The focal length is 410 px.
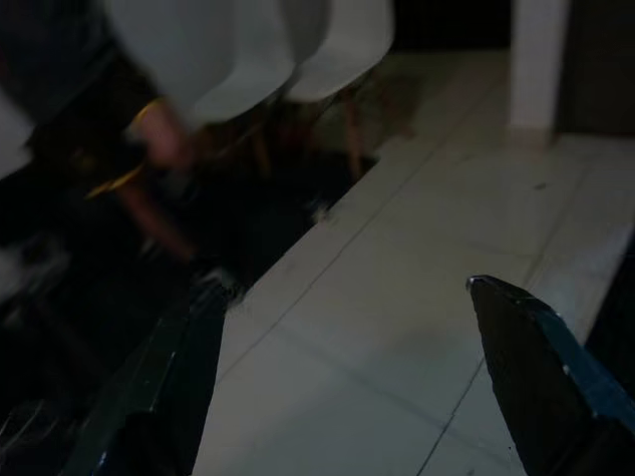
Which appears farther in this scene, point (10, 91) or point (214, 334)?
point (10, 91)

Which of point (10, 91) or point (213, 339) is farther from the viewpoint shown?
point (10, 91)

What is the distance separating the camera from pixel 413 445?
34.18 inches

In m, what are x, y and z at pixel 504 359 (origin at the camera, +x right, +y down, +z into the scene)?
(0.042, 0.028, 0.091)

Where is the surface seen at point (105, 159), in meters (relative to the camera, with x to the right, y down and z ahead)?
(-0.551, -0.204, 1.063)

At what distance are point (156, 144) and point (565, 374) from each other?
1007 millimetres

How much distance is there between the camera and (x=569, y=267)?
1047mm

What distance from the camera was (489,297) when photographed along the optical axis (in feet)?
0.332

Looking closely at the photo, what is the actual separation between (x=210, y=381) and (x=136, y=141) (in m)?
1.120

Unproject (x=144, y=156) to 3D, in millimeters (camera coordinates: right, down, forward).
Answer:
(-470, -222, 1113)

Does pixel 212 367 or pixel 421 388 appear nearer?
pixel 212 367

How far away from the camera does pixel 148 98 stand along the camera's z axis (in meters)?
0.974

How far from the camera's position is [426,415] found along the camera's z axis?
90.0cm

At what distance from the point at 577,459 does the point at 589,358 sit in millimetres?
17

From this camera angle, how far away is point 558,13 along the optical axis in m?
1.167

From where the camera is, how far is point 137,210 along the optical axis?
3.911ft

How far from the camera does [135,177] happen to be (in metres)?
1.124

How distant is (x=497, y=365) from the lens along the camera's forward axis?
95 mm

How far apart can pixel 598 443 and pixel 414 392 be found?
3.140ft

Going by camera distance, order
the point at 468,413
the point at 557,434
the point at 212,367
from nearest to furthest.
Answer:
1. the point at 557,434
2. the point at 212,367
3. the point at 468,413

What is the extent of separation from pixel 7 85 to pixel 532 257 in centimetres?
138.7

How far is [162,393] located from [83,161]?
116.7 centimetres

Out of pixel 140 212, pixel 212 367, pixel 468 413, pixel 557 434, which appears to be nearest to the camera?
pixel 557 434
